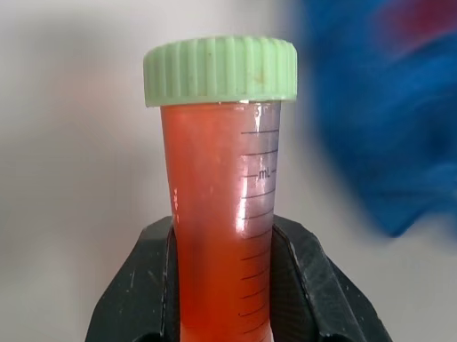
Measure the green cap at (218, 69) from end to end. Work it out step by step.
Physical span ≈ 3.2 cm
Edge pixels: (144, 73), (296, 66)
Span in pixels = √((296 - 144)² + (73 - 66)²) = 152 px
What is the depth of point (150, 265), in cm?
7.2
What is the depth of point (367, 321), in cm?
6.0
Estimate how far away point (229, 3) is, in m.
0.15
